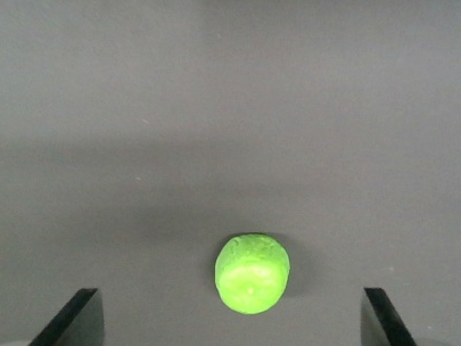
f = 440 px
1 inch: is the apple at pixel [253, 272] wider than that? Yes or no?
yes
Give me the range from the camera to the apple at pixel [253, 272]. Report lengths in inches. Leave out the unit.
16.5
